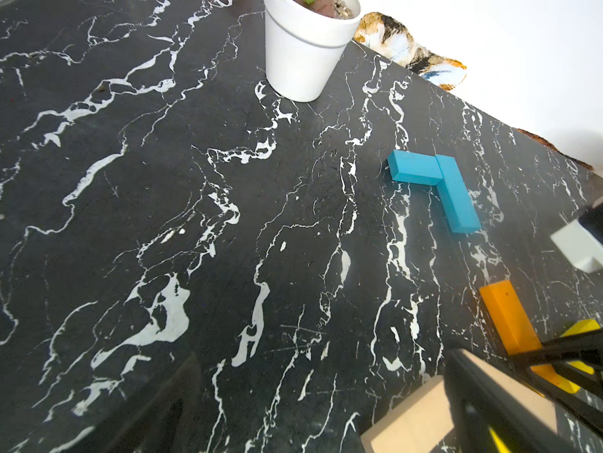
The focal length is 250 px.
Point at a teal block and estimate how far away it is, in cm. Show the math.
Pixel: (461, 216)
Edge pixels: (439, 155), (468, 233)
Span in pixels = √((468 - 439)² + (233 - 155)²) = 83 px
Actual span ≈ 9.0 cm
Depth = focal length × actual span / span in pixels = 250 × 9.0 / 83 = 27.1 cm
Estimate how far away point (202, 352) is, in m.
0.157
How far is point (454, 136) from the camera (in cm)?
35.6
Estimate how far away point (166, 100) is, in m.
0.229
